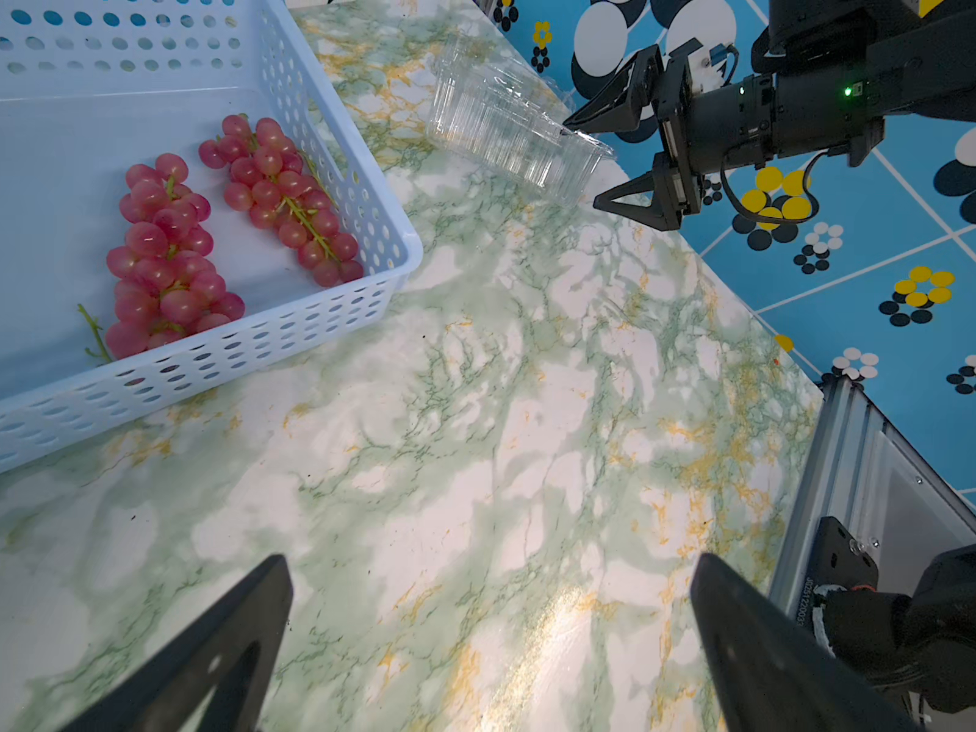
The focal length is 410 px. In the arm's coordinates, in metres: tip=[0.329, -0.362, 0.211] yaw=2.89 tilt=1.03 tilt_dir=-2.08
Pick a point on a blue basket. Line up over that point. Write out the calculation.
Blue basket: at (322, 303)
Going straight down, the gripper lands at: (360, 584)
Gap right in the picture: about -0.050 m
Gap up in the picture: about 0.129 m
Picture right, in the arm's axes = (cos(yaw), sin(yaw)) = (cos(2.89), sin(2.89)) = (-0.969, 0.249)
Picture up, in the arm's axes = (-sin(yaw), cos(yaw)) = (-0.249, -0.969)
Move = gap right * picture right + gap up * picture up = -0.050 * (-0.969, 0.249) + 0.129 * (-0.249, -0.969) = (0.016, -0.137) m
New position = tip + move = (0.329, -0.362) + (0.016, -0.137) = (0.345, -0.499) m
Distance to move = sqrt(0.016^2 + (-0.137)^2) = 0.138 m
Lined up before the move (within 0.02 m)? 0.138 >= 0.02, so no
